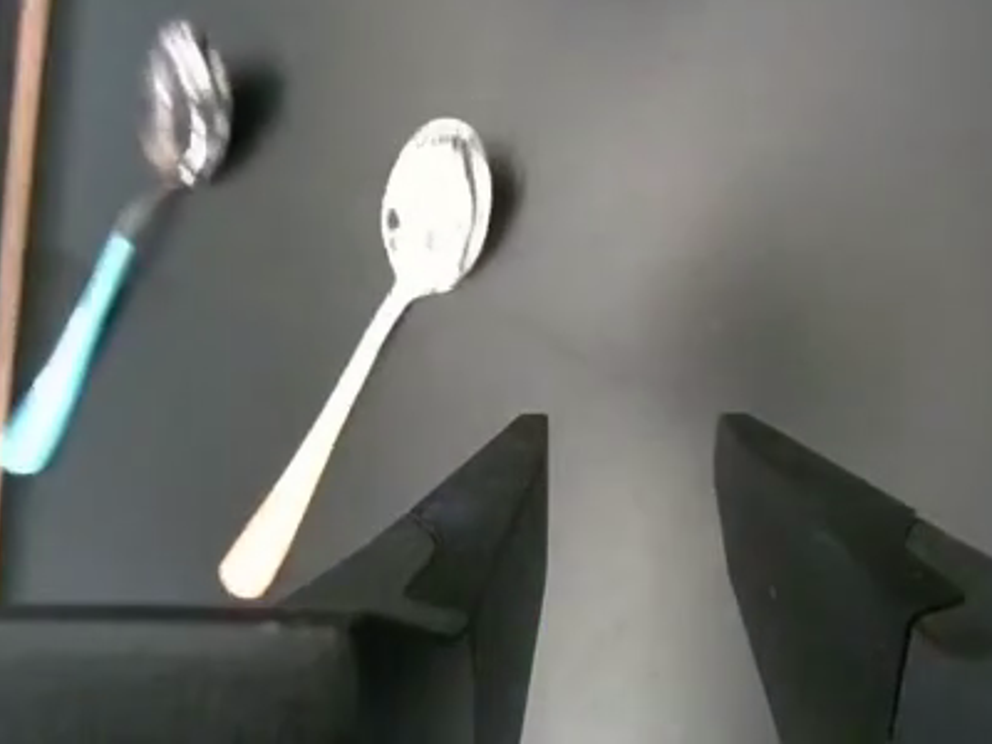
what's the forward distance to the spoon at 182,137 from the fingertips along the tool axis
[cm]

17.5 cm

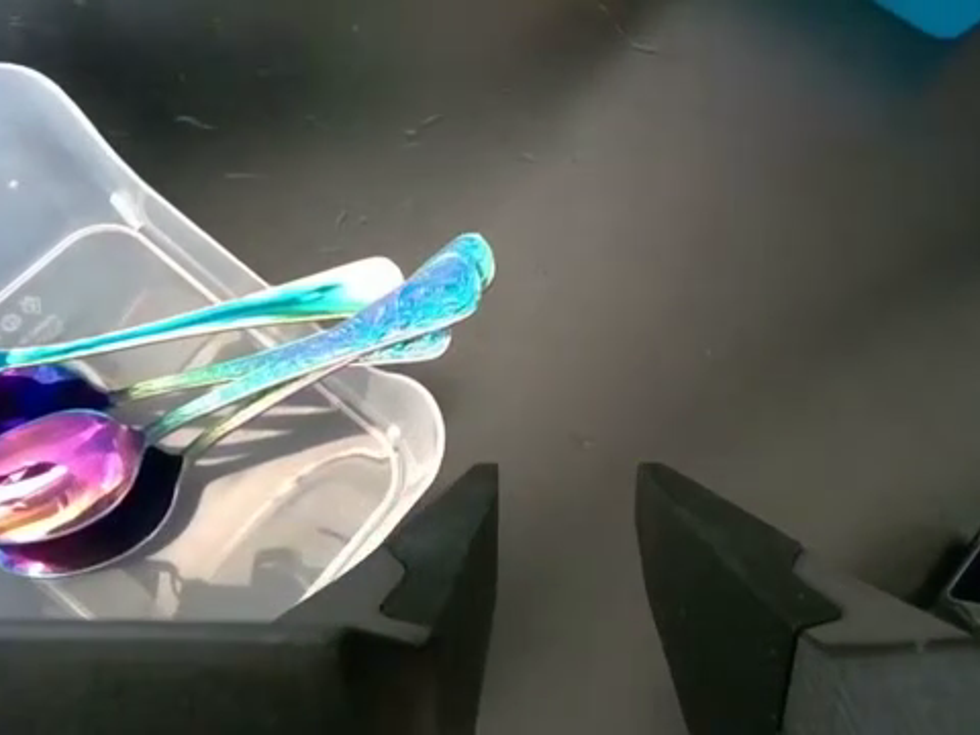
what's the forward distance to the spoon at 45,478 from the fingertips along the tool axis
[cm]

10.0 cm

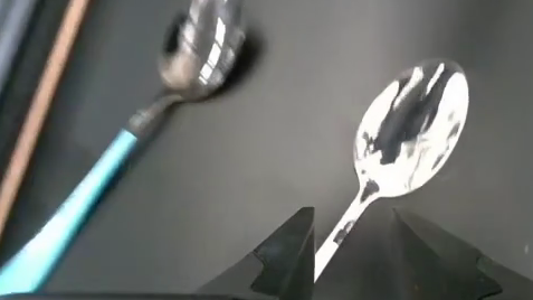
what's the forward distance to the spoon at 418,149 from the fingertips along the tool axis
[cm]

4.0 cm

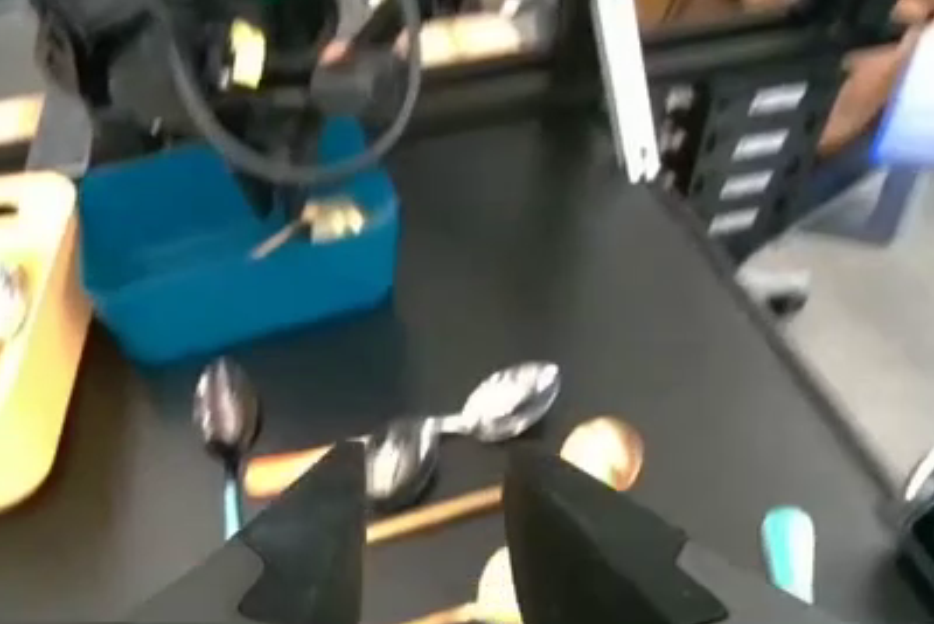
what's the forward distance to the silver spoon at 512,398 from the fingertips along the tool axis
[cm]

26.8 cm

